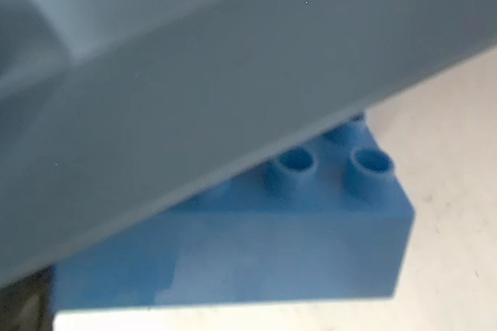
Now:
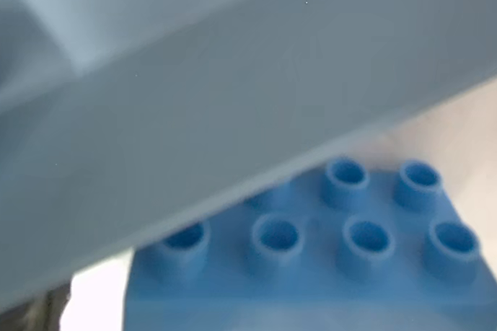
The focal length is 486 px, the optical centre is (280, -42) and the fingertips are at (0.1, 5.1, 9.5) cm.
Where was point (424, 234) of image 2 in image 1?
[346, 159]
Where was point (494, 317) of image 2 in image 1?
[403, 231]
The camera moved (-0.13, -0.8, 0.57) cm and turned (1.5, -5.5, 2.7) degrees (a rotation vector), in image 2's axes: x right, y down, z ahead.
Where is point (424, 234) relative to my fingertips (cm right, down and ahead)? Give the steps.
Match in image 1: (346, 159)
Lens distortion: small
Corrected for the turn = (346, 159) rotated by (-1.5, 5.5, -2.7) degrees = (405, 174)
Parallax in y = 174 - 234 = -60 px
Pixels from centre = 174 - (-42) = 216 px
Depth = (focal length × move down - pixels from centre × move ahead) / parallax = (486 × (-0.8) - 216 × 0.57) / (-60) = (-388.8 - 123.12) / (-60) = -511.92 / (-60) = 8.5 cm
Right of the camera ≈ 2.5 cm
Down from the camera ≈ 4.5 cm
Offset = (right, down, depth) - fingertips = (2.5, 4.5, 8.5) - (0.1, 5.1, 9.5) = (2.4, -0.6, -1.0) cm
Between the fingers? maybe
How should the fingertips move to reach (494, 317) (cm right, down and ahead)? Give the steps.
Match in image 1: (403, 231)
Lens distortion: small
Corrected for the turn = (403, 231) rotated by (-1.5, 5.5, -2.7) degrees = (470, 249)
Parallax in y = 249 - 317 = -68 px
Pixels from centre = 249 - (-42) = 291 px
Depth = (focal length × move down - pixels from centre × move ahead) / parallax = (486 × (-0.8) - 291 × 0.57) / (-68) = (-388.8 - 165.87) / (-68) = -554.67 / (-68) = 8.2 cm
Right of the camera ≈ 3.6 cm
Down from the camera ≈ 5.6 cm
Offset = (right, down, depth) - fingertips = (3.6, 5.6, 8.2) - (0.1, 5.1, 9.5) = (3.5, 0.5, -1.3) cm
Between the fingers? maybe
